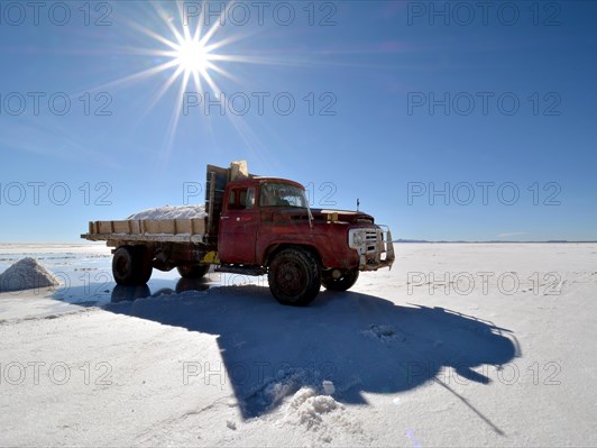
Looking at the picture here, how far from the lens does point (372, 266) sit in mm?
6553

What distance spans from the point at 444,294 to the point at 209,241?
5.86 metres

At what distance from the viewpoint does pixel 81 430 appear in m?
2.51

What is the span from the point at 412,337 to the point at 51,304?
7.61 meters

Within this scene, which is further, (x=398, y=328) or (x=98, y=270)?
(x=98, y=270)

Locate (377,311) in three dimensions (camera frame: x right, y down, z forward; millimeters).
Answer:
(1414, 1571, 6021)

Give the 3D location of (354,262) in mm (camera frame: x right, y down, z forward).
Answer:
(1024, 708, 6206)

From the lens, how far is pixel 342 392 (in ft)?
10.3

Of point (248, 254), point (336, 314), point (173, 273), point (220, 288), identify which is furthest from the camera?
point (173, 273)

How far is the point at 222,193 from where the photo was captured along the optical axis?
8.29 m

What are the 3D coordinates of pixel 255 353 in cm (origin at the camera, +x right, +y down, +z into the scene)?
(-53, 158, 408)

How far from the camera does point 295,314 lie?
564 centimetres

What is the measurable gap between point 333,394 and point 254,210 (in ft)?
15.4

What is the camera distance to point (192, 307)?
21.5 ft

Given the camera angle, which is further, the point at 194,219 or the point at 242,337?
the point at 194,219

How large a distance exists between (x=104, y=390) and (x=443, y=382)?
331 centimetres

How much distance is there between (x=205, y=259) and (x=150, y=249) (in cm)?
283

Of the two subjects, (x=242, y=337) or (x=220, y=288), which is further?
(x=220, y=288)

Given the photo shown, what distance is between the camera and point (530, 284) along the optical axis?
9503 millimetres

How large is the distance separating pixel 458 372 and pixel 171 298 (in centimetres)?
595

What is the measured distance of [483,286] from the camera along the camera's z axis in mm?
9354

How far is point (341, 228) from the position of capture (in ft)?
20.3

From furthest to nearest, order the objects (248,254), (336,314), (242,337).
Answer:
1. (248,254)
2. (336,314)
3. (242,337)
